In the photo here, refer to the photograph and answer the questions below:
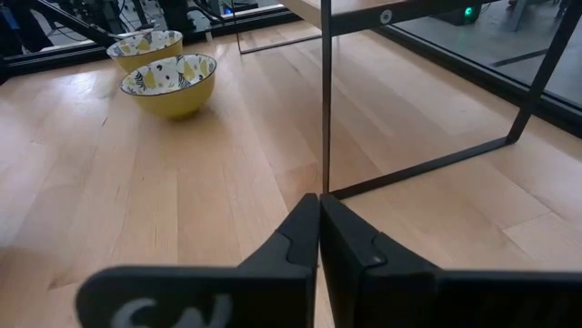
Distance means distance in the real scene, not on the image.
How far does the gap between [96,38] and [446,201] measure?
721 millimetres

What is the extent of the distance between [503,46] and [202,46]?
2.05m

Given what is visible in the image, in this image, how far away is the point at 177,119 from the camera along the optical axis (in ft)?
1.27

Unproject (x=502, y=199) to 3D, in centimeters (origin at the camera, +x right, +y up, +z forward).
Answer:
(16.9, -2.8, 23.4)

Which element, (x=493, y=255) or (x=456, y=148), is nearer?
(x=493, y=255)

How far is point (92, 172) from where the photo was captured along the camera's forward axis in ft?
1.04

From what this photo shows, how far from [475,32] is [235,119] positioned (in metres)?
2.41

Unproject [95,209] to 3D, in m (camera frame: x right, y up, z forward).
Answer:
(-0.185, -0.041, 0.274)

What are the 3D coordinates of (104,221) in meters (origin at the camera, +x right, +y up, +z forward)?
(-0.168, -0.051, 0.261)

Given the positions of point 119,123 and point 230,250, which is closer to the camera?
point 230,250

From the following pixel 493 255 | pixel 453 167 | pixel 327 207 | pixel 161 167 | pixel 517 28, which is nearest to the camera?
pixel 327 207

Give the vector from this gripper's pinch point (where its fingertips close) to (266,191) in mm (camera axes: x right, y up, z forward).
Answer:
(-33, -6, 159)

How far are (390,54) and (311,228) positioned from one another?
472mm

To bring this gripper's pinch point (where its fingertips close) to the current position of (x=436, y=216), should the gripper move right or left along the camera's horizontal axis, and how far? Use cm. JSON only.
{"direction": "right", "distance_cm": 10.3}

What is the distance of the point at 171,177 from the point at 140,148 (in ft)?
0.26

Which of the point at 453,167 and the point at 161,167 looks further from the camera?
the point at 161,167

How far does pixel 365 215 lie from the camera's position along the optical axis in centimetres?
23.6

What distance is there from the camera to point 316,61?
19.06 inches

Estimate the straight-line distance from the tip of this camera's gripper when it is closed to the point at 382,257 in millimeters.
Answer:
48

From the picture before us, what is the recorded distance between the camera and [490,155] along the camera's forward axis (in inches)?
10.82

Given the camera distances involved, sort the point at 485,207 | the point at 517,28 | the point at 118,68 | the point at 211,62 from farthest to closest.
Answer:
the point at 517,28, the point at 118,68, the point at 211,62, the point at 485,207

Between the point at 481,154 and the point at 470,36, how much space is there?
2.26 m

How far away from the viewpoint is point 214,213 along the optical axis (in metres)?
0.26

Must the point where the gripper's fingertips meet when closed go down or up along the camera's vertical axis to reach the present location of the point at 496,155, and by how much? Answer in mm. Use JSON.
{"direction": "up", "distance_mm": 27}

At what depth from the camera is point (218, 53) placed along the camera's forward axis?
0.57 meters

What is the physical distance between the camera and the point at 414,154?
28.7 centimetres

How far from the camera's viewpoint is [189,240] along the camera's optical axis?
235 mm
